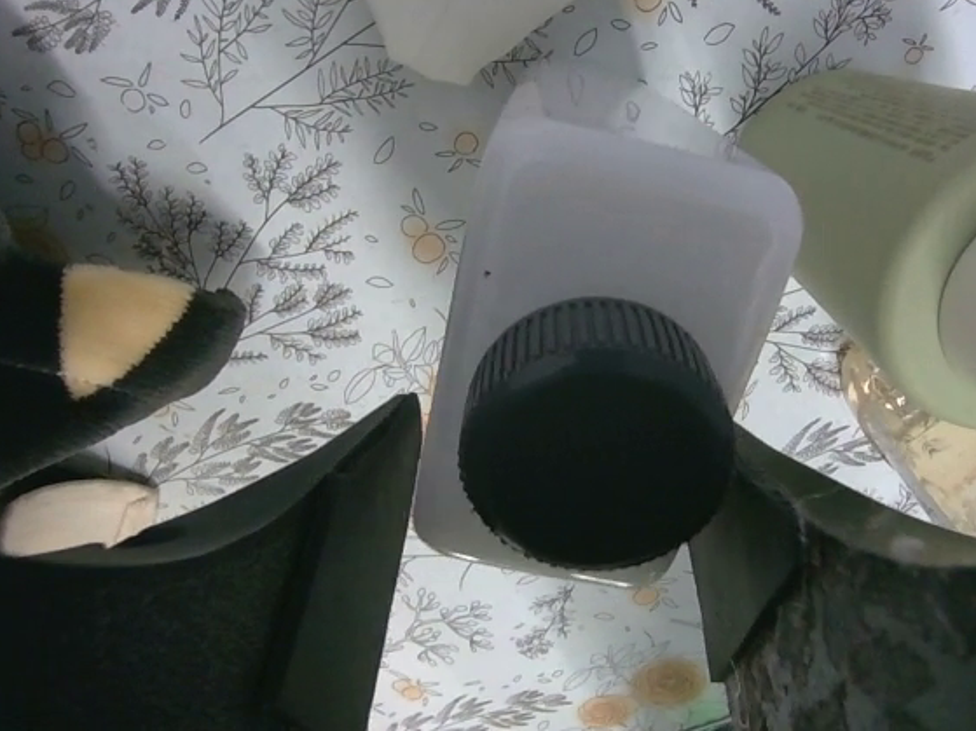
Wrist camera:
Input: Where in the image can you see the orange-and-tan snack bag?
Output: orange-and-tan snack bag not visible
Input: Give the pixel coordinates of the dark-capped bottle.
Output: (604, 232)
